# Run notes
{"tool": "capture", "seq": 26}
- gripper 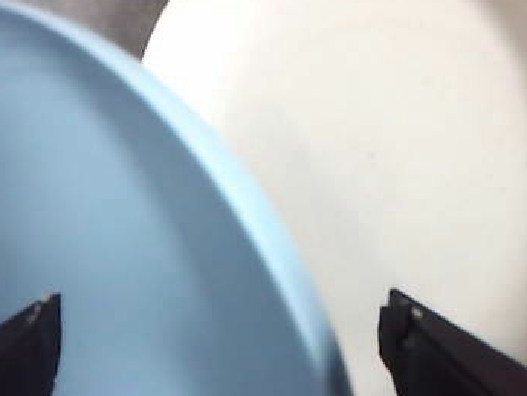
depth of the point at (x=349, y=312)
about 259 mm
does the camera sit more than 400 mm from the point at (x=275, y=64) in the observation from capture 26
no
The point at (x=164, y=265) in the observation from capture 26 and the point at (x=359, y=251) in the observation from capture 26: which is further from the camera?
the point at (x=359, y=251) in the observation from capture 26
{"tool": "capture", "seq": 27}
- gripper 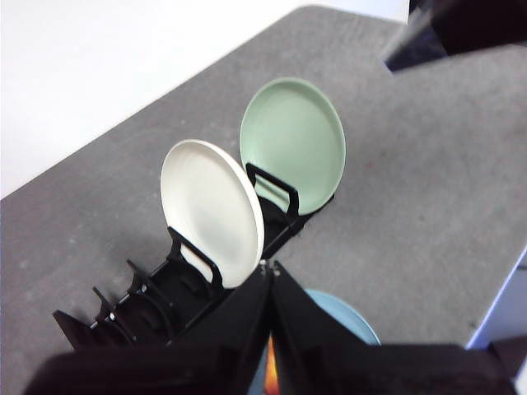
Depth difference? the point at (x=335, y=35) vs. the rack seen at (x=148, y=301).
about 452 mm
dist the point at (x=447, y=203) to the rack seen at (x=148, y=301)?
about 453 mm
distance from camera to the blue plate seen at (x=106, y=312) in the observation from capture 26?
about 184 mm
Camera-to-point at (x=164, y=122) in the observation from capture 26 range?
about 132 mm
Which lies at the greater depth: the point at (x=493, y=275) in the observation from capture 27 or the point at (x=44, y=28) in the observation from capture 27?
the point at (x=44, y=28) in the observation from capture 27
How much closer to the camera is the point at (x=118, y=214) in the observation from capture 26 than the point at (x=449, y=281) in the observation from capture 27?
313 mm
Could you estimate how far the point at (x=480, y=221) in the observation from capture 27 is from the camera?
about 537 mm
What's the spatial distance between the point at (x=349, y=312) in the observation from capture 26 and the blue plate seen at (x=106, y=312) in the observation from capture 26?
about 106 mm
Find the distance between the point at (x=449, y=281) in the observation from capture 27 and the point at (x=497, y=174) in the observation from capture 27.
about 213 mm
